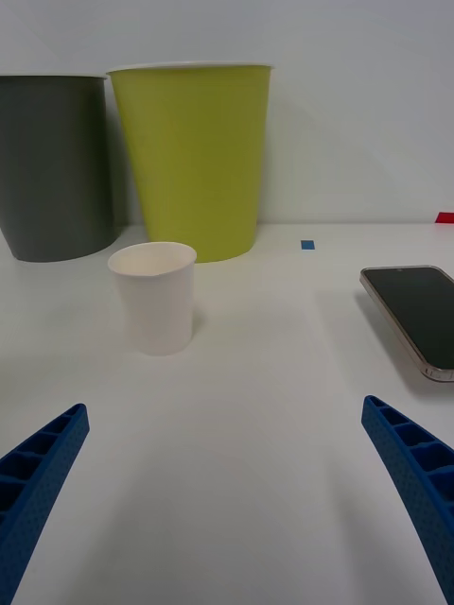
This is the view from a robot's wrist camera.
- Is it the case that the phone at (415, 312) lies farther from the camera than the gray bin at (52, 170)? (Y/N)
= N
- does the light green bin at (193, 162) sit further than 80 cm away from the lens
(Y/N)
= N
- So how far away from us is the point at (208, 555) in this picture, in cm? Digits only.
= 18.1
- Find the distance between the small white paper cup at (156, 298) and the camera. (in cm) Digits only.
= 28.8
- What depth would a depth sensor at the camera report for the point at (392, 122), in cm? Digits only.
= 54.6
